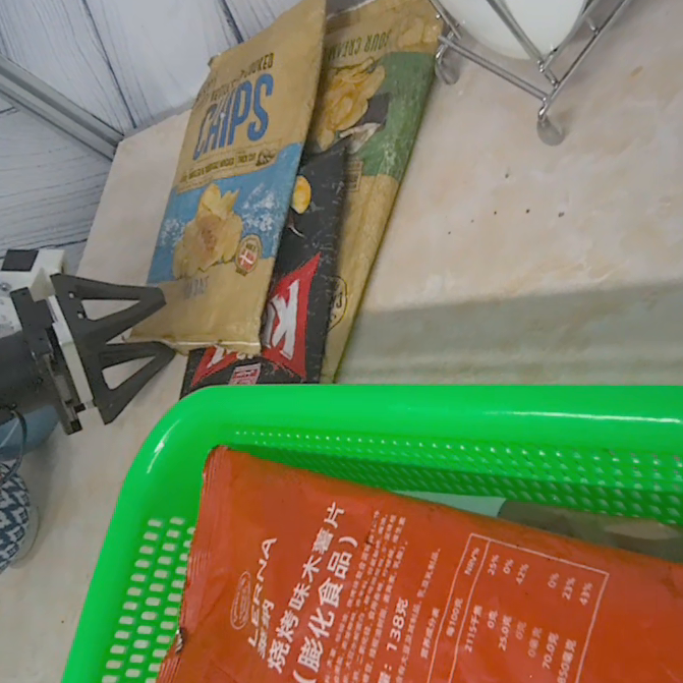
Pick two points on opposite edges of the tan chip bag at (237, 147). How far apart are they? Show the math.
Physical span ≈ 24.8 cm
Edges: (193, 347), (263, 31)
Span in the image = √((263 − 193)² + (347 − 31)²) = 324 px
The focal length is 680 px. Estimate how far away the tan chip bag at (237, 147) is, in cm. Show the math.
Depth = focal length × physical span ÷ span in the image = 680 × 24.8 ÷ 324 = 52.0 cm
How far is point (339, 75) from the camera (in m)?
0.521
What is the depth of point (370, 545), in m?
0.282
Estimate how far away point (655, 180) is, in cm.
34.8
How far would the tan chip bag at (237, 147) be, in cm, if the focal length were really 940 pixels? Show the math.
Depth = focal length × physical span ÷ span in the image = 940 × 24.8 ÷ 324 = 72.0 cm
